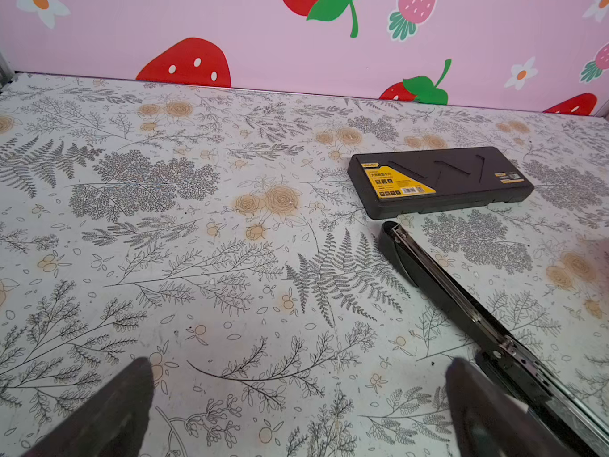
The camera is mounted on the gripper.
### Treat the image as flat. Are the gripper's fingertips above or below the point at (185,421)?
Above.

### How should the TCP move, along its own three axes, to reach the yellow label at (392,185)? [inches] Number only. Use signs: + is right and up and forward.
(4.6, -2.5, 10.8)

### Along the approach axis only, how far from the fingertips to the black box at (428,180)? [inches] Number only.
11.6

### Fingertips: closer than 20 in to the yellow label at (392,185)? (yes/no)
Yes.

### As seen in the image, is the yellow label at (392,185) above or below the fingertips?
Above.

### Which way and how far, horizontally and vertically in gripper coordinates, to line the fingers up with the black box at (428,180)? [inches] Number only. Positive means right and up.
(6.6, -2.5)

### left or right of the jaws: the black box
right

